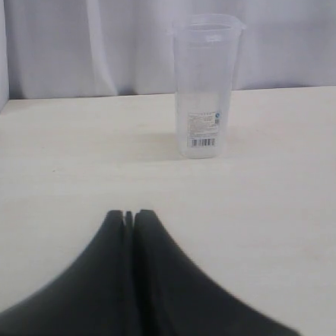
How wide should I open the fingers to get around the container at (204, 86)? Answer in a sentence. It's about 6.8 cm across.
